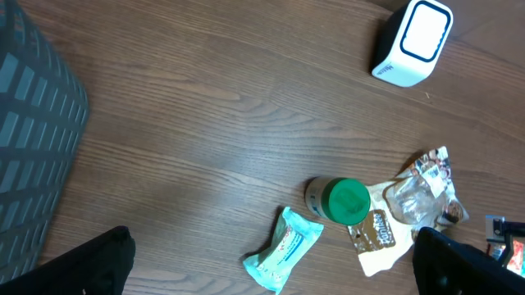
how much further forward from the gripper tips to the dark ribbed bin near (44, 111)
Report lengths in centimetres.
17.0 cm
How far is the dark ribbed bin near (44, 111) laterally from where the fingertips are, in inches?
8.2 in left
